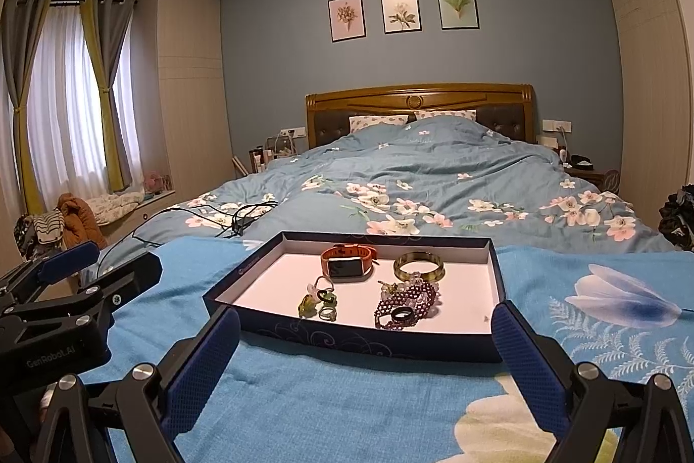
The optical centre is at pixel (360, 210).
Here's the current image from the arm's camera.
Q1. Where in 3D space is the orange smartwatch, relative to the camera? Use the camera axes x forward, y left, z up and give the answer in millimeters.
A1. (367, 24, -49)

